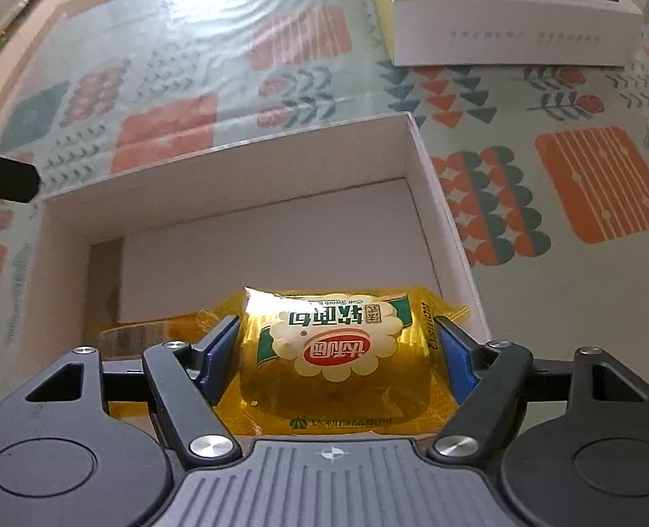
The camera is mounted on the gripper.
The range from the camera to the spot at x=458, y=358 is 10.5 centimeters.
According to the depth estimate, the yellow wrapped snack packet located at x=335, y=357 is 11.5 centimeters from the camera.
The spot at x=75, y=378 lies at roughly 7.8 centimeters from the camera.
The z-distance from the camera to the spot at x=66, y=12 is 159.1 centimeters.
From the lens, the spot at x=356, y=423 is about 11.4 centimeters away.
